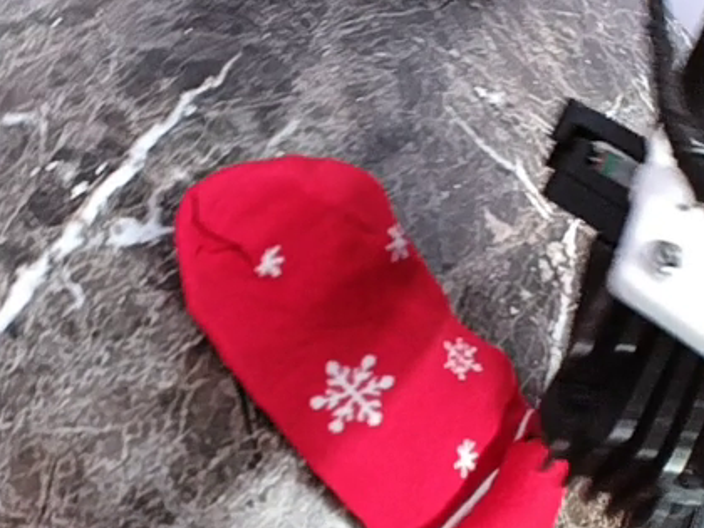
What's the depth of point (589, 468) in this frame (mm)? Leave out the unit.
Answer:
85
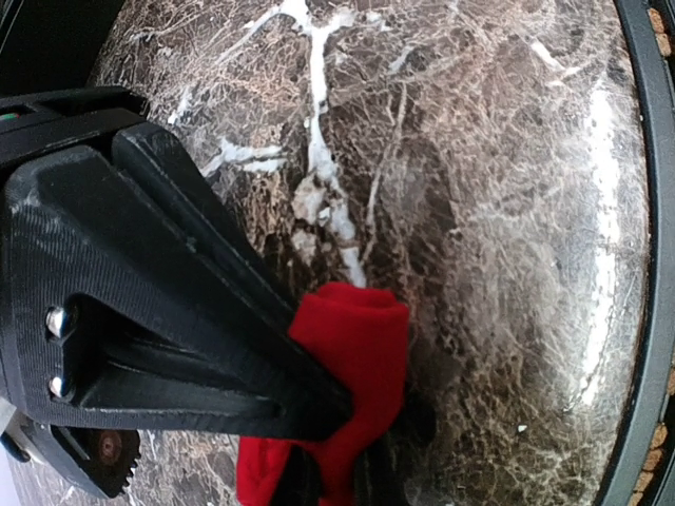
What's the depth of point (127, 396) in this frame (mm)? Leave out the unit.
Answer:
69
